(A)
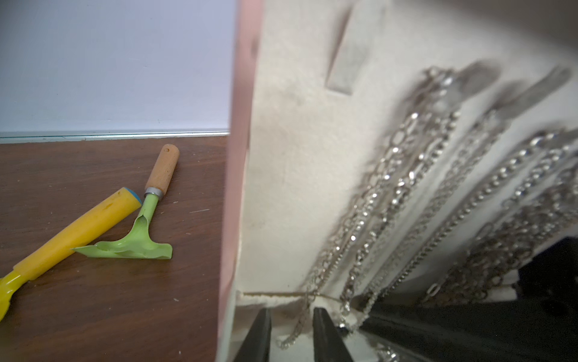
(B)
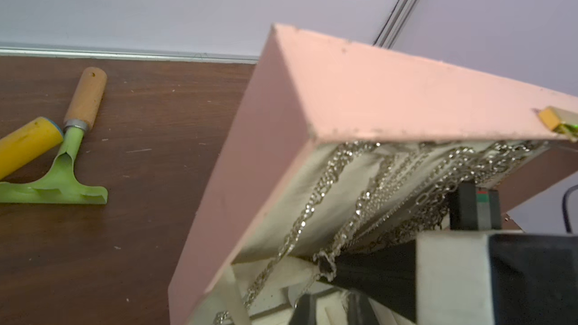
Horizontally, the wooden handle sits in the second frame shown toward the left.
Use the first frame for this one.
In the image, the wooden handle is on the left.
